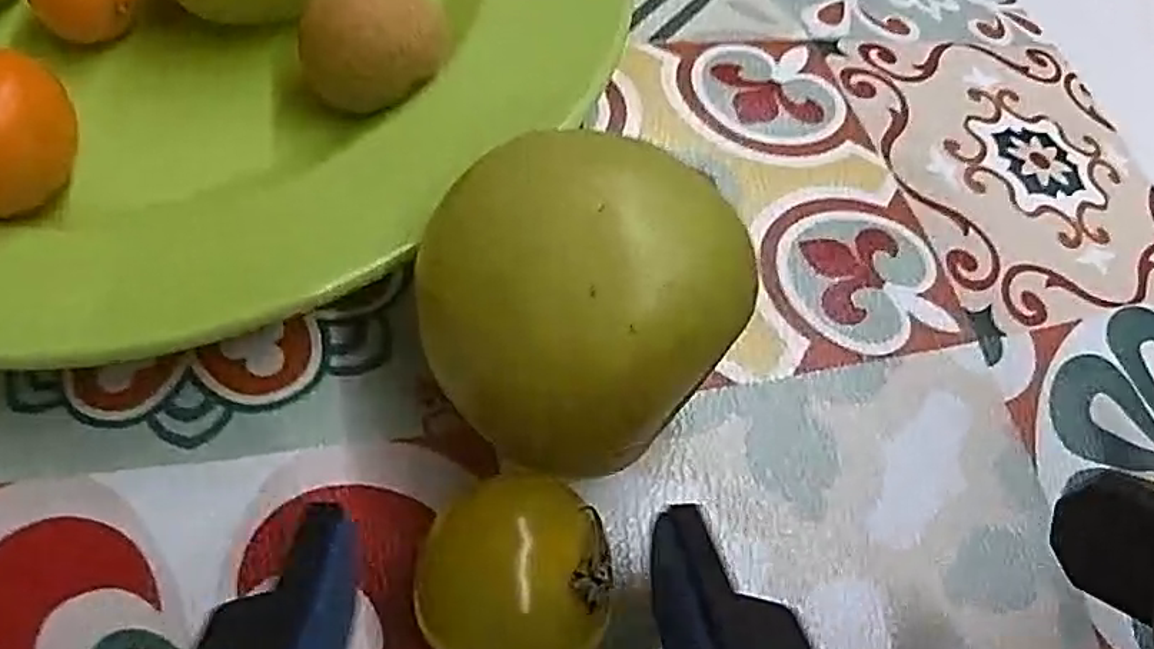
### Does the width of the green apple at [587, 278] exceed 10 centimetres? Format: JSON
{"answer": false}

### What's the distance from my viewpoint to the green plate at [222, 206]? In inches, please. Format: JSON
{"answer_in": 5.9}

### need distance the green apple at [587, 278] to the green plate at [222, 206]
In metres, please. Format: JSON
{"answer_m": 0.075}

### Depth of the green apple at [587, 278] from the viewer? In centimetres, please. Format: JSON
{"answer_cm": 10.7}

